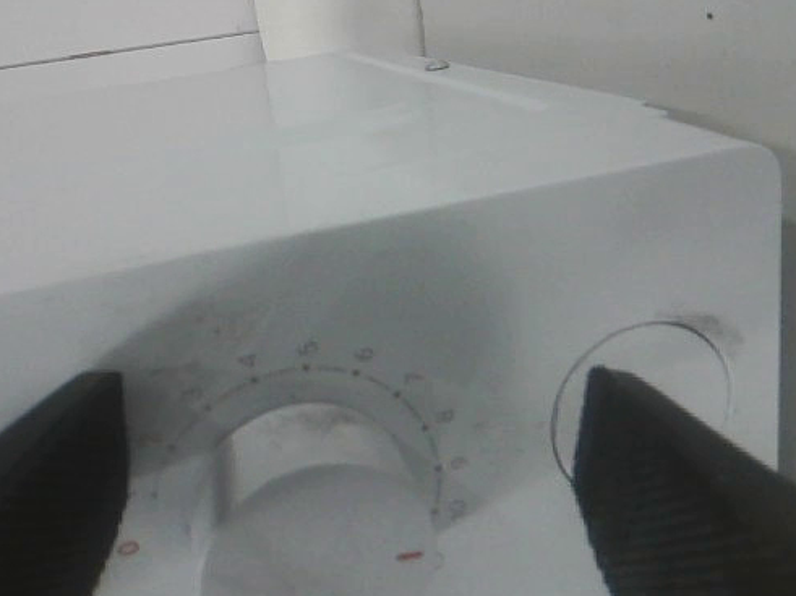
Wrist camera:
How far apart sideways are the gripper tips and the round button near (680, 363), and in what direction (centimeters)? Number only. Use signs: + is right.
5.9
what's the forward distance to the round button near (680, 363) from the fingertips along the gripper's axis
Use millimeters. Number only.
23
